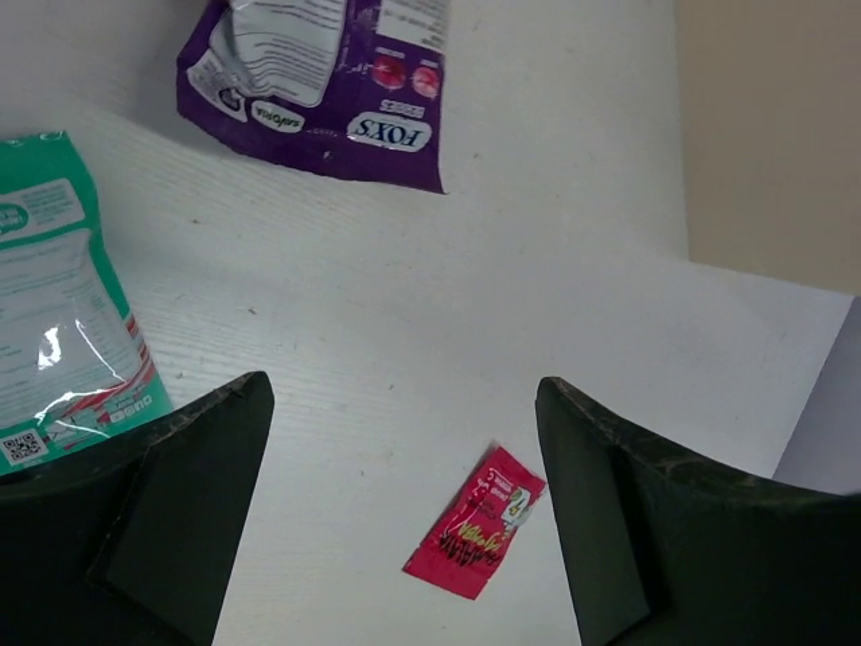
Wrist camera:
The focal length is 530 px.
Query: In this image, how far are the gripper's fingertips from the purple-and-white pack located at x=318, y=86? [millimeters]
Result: 127
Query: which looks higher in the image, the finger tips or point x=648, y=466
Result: the finger tips
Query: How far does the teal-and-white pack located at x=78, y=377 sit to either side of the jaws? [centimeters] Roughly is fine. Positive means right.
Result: -12
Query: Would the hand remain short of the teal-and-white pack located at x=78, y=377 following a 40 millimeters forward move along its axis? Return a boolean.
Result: false
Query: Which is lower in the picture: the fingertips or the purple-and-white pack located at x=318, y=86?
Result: the fingertips
